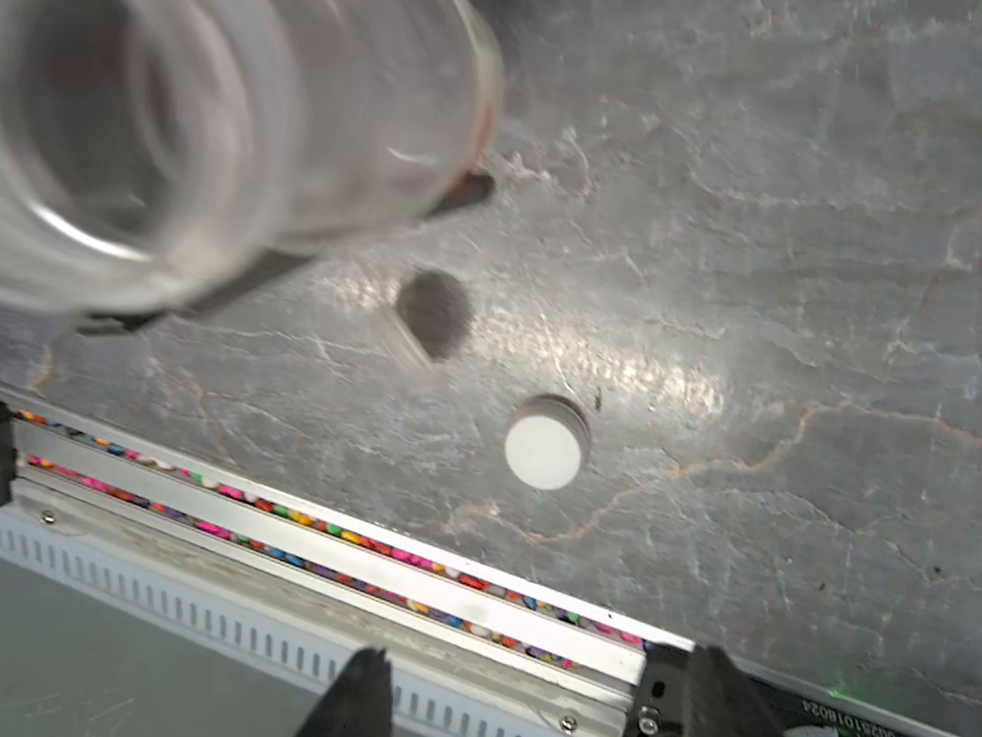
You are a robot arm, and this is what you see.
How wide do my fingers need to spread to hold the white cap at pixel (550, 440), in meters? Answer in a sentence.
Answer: It measures about 0.038 meters.
